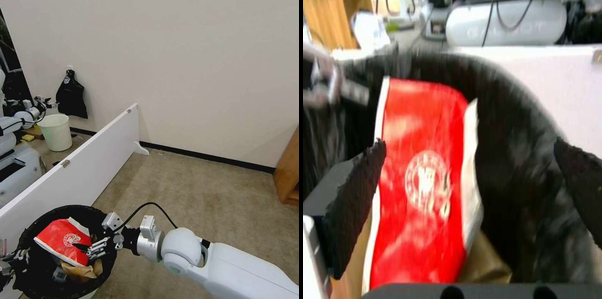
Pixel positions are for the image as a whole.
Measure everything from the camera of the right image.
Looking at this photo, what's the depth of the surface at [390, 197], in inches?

~7.5 inches

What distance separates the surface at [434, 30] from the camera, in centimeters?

~169.2 centimeters

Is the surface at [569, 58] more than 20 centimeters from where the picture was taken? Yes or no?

Yes

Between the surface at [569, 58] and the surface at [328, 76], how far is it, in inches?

~15.4 inches

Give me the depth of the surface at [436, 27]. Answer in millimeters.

~1686 millimeters

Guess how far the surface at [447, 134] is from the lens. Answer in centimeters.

~19.7 centimeters

